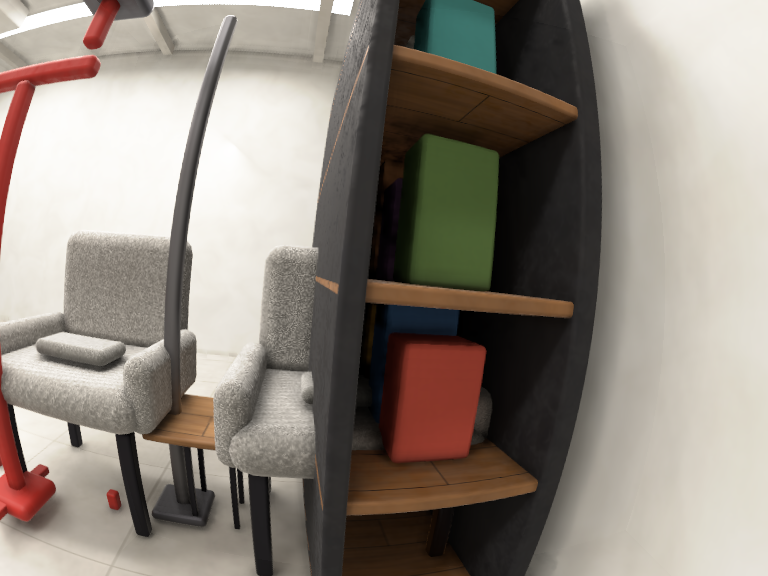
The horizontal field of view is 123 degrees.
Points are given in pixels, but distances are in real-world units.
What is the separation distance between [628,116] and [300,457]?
42.56 inches

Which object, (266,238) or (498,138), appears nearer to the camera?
(498,138)

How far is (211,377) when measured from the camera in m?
2.403

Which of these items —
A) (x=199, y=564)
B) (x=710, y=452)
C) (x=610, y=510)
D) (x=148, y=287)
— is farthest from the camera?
(x=148, y=287)

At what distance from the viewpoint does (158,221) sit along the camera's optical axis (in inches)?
112.18

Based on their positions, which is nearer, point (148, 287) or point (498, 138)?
point (498, 138)

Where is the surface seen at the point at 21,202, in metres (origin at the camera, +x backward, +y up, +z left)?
(-2.387, 0.933, 3.957)

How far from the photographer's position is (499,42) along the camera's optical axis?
88.9 cm

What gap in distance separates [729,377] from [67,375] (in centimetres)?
149.6

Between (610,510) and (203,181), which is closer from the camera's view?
(610,510)

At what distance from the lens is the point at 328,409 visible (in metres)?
0.506

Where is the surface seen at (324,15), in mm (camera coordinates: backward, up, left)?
(-2275, 2193, 479)

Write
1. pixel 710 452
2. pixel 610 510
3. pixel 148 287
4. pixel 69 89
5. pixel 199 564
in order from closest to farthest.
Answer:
pixel 710 452
pixel 610 510
pixel 199 564
pixel 148 287
pixel 69 89

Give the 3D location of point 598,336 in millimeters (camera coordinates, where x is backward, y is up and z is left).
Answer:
(-739, -115, -508)

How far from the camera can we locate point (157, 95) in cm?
274.0

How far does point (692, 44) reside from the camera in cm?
42.1

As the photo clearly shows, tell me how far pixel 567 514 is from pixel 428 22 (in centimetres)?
126.8

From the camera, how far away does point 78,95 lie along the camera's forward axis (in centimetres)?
248.0

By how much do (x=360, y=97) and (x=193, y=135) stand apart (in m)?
0.666

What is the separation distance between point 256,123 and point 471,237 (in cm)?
307.1

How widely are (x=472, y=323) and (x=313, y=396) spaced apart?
479 millimetres

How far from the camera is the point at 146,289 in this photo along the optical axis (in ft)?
3.683

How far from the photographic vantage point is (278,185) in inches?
122.32
